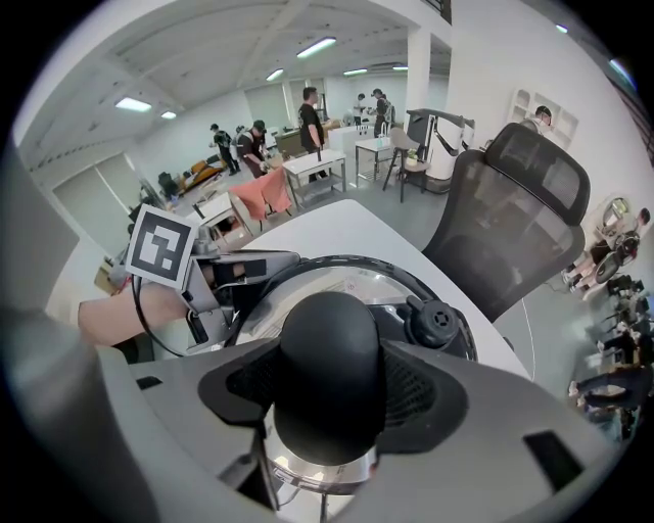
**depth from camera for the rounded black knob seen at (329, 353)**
From where the picture was taken, the rounded black knob seen at (329, 353) is about 3.4 inches away.

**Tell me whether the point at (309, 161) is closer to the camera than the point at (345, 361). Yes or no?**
No

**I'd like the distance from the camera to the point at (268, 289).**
The picture puts the point at (268, 289) at a depth of 7.2 inches.

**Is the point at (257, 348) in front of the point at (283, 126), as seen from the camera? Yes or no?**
Yes

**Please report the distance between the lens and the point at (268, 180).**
The depth at the point at (268, 180) is 60.2 inches.

